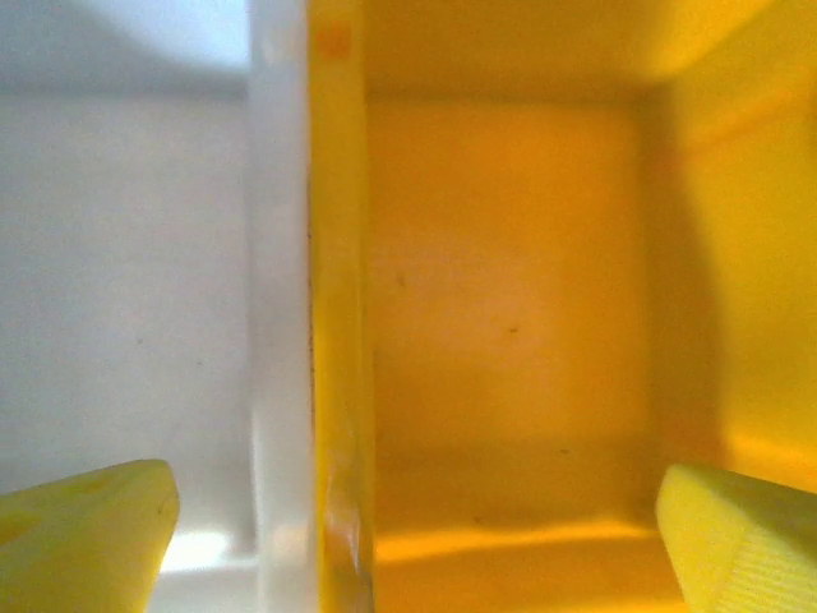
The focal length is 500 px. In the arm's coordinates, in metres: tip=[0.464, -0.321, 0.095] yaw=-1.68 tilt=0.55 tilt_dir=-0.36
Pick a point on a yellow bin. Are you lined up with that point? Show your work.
Yellow bin: pixel (566, 188)
Going straight down, the gripper lands at: (383, 423)
Error right in the picture ≈ 0.063 m
Error up in the picture ≈ 0.079 m
Picture right, in the arm's axes = (cos(yaw), sin(yaw)) = (cos(-1.68), sin(-1.68)) = (-0.109, -0.994)
Picture up, in the arm's axes = (-sin(yaw), cos(yaw)) = (0.994, -0.109)
Move = error right × picture right + error up × picture up = 0.063 × (-0.109, -0.994) + 0.079 × (0.994, -0.109) = (0.072, -0.071) m
Target = tip + move = (0.464, -0.321) + (0.072, -0.071) = (0.536, -0.392) m
Distance to move = √(0.072² + (-0.071)²) = 0.101 m
Lined up (within 0.02 m)? 0.101 ≥ 0.02, so no
